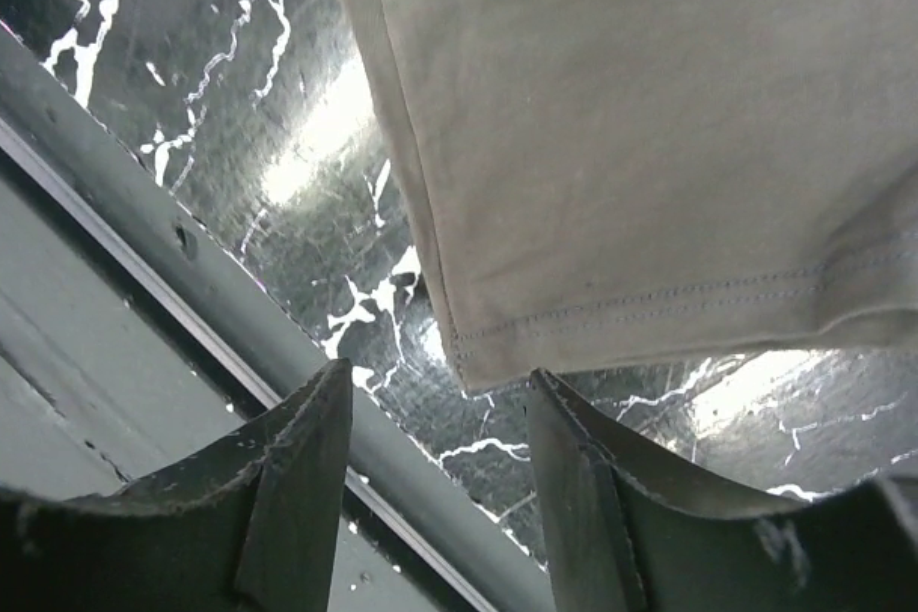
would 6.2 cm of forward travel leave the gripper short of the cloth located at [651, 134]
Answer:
No.
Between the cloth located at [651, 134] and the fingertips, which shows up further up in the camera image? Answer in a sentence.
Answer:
The cloth located at [651, 134] is further up in the camera image.
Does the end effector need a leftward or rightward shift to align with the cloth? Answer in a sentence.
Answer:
Pretty sure it's right.
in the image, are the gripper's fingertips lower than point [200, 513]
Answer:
No.
